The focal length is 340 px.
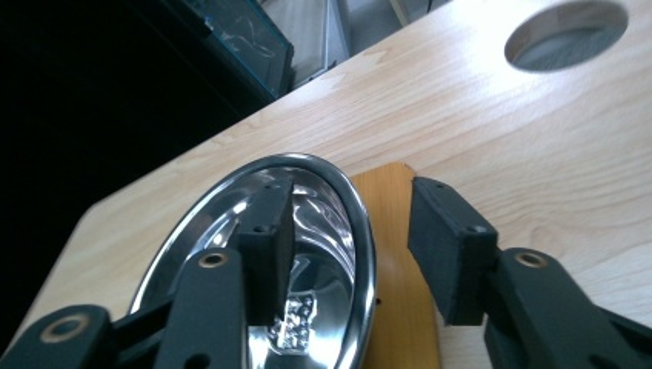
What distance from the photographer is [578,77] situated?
5.76 inches

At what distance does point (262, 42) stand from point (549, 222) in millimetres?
1738

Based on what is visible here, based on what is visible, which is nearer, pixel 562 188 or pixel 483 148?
pixel 562 188

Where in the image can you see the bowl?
(326, 208)

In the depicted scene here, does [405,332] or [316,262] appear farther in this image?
[316,262]

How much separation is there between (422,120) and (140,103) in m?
1.238

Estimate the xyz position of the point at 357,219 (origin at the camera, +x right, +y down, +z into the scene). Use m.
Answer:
(0.009, 0.010, 0.096)

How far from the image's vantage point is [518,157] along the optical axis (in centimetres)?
14.3

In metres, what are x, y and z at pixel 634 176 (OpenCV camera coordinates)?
(0.108, -0.003, 0.116)

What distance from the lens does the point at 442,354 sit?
0.120m

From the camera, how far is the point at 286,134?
0.262 m

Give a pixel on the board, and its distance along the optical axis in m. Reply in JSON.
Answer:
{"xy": [395, 254], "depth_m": 0.148}

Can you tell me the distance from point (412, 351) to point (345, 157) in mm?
117

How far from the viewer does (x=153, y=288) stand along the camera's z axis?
167 millimetres

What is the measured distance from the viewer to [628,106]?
129 millimetres

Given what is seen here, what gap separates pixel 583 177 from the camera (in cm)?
12.4

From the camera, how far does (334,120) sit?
9.28 inches

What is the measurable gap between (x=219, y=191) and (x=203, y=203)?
11 mm

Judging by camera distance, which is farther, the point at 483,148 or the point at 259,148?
the point at 259,148
